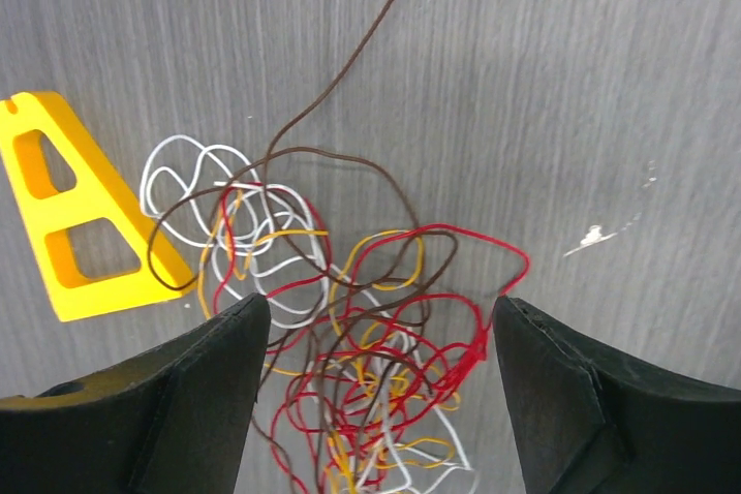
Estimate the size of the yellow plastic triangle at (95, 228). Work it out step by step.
Actual span ≈ 12.1 cm
Endpoints: (46, 92), (124, 308)
Apparent span = √((124 − 46)² + (308 − 92)²) = 230 px
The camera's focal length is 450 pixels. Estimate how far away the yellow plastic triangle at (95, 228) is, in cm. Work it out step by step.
Depth = focal length × actual span / apparent span = 450 × 12.1 / 230 = 23.7 cm
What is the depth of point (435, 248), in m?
0.22
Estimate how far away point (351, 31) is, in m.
0.19
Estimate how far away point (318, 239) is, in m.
0.23
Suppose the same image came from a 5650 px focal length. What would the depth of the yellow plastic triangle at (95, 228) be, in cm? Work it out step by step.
Depth = focal length × actual span / apparent span = 5650 × 12.1 / 230 = 297.2 cm
